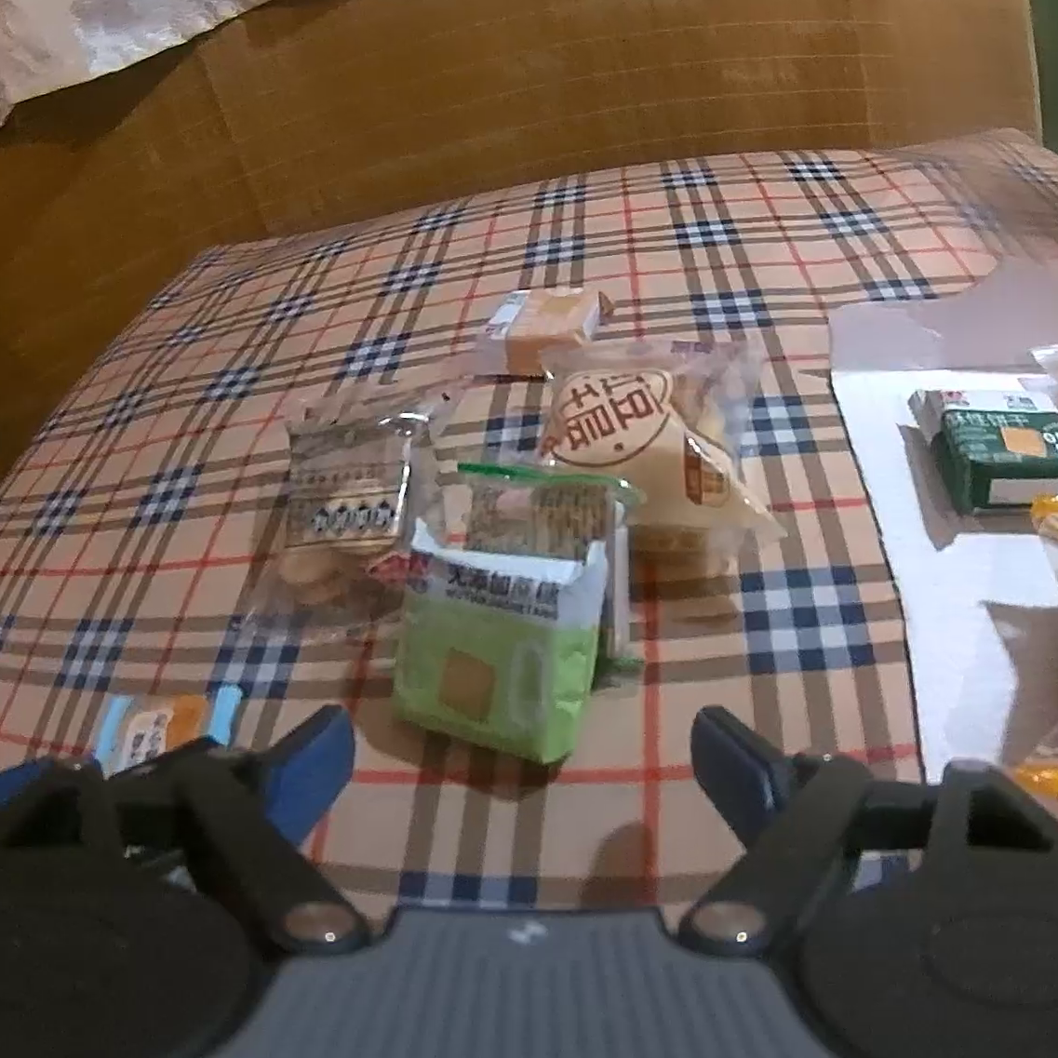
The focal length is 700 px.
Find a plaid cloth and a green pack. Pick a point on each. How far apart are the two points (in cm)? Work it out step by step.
Plaid cloth: at (99, 577), depth ≈ 30.6 cm
Green pack: at (496, 652), depth ≈ 18.4 cm
Offset across the image ≈ 21.0 cm
Depth offset = 30.6 - 18.4 = 12.2 cm
Total distance = sqrt(offset across the image^2 + depth offset^2) = sqrt(21.0^2 + 12.2^2) = 24.3 cm
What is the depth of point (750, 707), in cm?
19.0
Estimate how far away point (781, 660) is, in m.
0.20
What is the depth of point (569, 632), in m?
0.18
